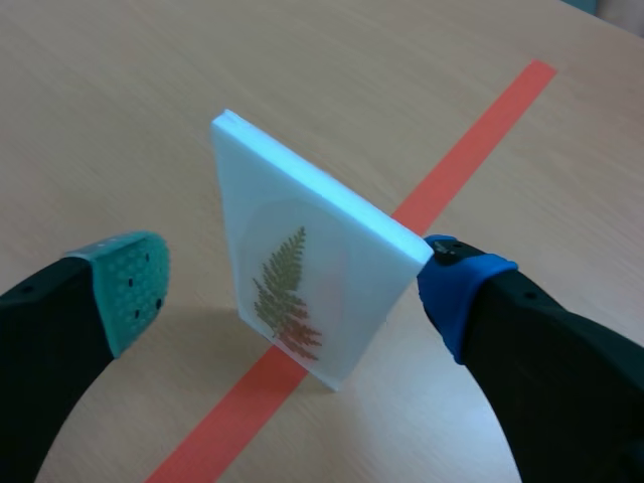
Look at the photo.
Is the spot at 506,350 nearer the camera than the spot at 445,381 is?
(1) No
(2) Yes
2
how far is it the spot at 445,381 to the spot at 28,269
(1) 208 millimeters
(2) 118 millimeters
1
How much larger is the depth of the spot at 447,25 than that of the spot at 28,269?
(1) 353 millimeters
(2) 219 millimeters
(3) 566 millimeters
(4) 137 millimeters
4
i need the depth for the spot at 594,88
(1) 182 millimeters
(2) 110 millimeters
(3) 302 millimeters
(4) 499 millimeters
3
